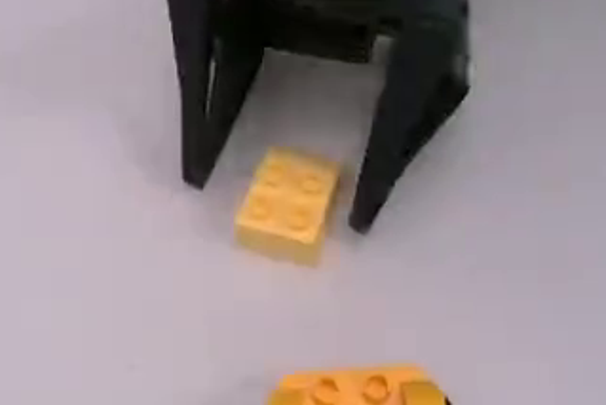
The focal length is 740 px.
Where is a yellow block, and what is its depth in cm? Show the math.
Location: (285, 208)
Edge pixels: (273, 255), (299, 152)
Size in the image = √((299 - 273)² + (255 - 152)²) = 106 px
Actual size ≈ 4.3 cm
Distance = focal length · actual size / size in the image = 740 · 4.3 / 106 = 30.0 cm
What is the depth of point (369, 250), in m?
0.293
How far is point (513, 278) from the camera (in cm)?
27.9
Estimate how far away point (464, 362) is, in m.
0.264
